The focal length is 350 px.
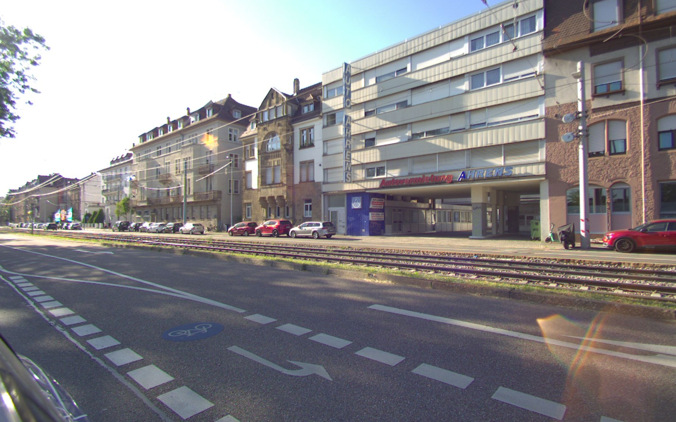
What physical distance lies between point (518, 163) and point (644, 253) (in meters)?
9.61

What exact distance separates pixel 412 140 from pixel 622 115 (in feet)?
43.8

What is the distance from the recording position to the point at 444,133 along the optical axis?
90.3 feet

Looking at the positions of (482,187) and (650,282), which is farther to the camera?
(482,187)

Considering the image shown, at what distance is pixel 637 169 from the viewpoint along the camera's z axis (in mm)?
19875

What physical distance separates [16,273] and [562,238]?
72.7 ft

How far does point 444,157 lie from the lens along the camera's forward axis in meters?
27.4

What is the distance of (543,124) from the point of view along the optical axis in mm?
22878

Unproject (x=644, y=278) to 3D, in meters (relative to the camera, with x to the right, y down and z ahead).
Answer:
(7.70, 1.64, 9.03)

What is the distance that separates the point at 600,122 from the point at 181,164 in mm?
51360

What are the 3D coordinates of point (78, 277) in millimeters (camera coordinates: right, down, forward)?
(-6539, 1617, 8834)

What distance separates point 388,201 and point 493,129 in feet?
52.1

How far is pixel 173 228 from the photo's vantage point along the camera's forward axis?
47.9 metres

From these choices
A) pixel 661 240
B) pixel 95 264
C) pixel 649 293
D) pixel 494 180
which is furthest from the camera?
pixel 494 180

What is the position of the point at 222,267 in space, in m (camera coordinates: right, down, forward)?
(-3.34, 1.58, 10.18)

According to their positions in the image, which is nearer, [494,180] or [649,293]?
[649,293]

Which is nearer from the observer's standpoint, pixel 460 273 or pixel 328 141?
pixel 460 273

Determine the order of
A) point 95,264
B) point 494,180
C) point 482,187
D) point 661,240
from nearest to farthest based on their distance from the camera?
point 95,264 → point 661,240 → point 494,180 → point 482,187

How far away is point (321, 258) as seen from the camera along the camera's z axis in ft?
46.5

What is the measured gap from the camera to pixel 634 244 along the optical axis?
650 inches

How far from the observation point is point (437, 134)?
1108 inches

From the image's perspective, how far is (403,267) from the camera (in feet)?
38.4

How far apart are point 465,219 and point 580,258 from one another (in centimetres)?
3634
